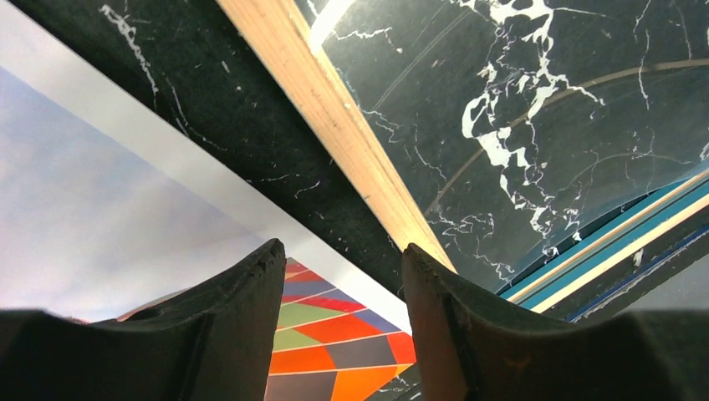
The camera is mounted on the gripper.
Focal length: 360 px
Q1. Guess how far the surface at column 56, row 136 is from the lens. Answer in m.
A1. 0.115 metres

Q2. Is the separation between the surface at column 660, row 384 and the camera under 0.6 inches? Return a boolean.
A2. False

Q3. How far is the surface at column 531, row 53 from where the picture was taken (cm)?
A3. 16.1 centimetres

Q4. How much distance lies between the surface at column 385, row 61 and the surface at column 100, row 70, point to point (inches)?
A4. 3.9 inches

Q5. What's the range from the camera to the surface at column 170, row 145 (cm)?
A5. 12.8 centimetres

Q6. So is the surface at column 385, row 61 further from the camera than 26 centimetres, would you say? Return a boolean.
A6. False

